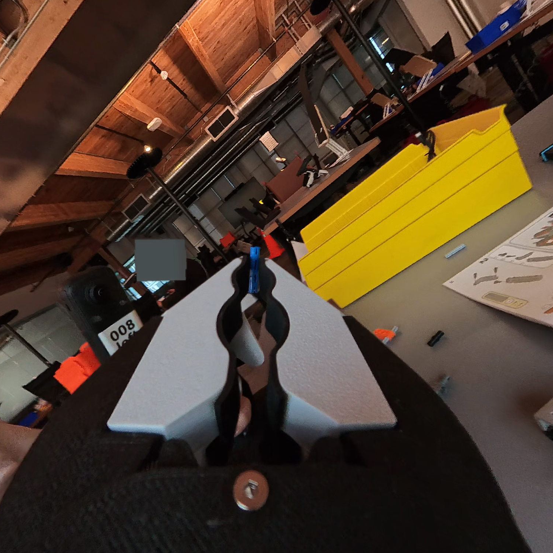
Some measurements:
Please tell me the depth of the small blue pin at column 253, row 270 as seen from the camera.
(A) 27cm (B) 13cm
=> B
Depth reading at the yellow bin at column 412, row 212?
(A) 22cm (B) 117cm (C) 39cm (D) 67cm
=> C
Which is at a greater distance from the camera, the point at column 338, row 422 or the point at column 407, row 64?
(A) the point at column 407, row 64 (B) the point at column 338, row 422
=> A
Could you work out the distance between the point at column 113, row 85 and the point at column 154, row 336?
(A) 320cm (B) 533cm
=> A
How far into the scene is the point at column 44, row 103, counting from the camera?
(A) 71cm (B) 133cm (C) 250cm (D) 38cm
=> C
Work out whether the point at column 154, row 336 or the point at column 278, row 218 is the more distant one.
(A) the point at column 154, row 336 (B) the point at column 278, row 218
=> B
What's the range from the camera to the point at column 113, row 85?
(A) 536cm (B) 247cm
=> B
